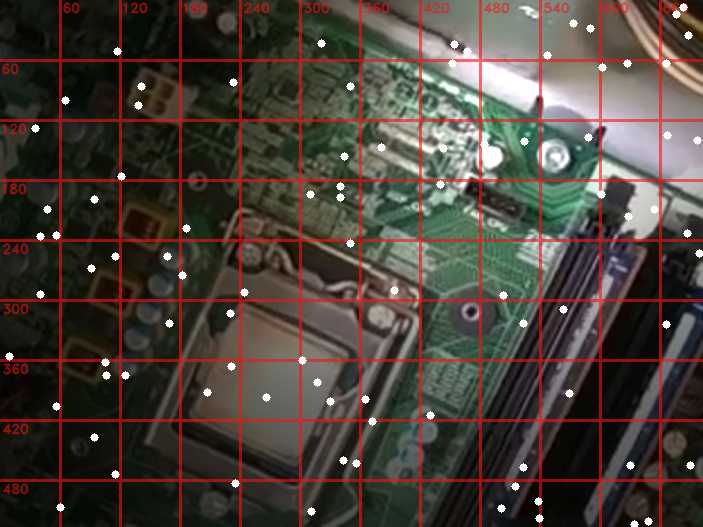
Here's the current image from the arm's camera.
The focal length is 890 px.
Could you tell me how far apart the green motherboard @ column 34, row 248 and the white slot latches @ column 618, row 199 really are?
14.2 cm
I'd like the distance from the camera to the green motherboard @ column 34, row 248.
23.1 cm
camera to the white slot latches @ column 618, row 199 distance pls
19.6 cm
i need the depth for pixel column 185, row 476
23.1 cm
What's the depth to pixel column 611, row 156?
21.4 cm
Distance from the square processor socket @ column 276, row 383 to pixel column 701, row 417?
10.5 cm
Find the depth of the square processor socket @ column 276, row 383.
22.4 cm
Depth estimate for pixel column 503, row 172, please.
21.7 cm
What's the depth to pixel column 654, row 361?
20.0 cm
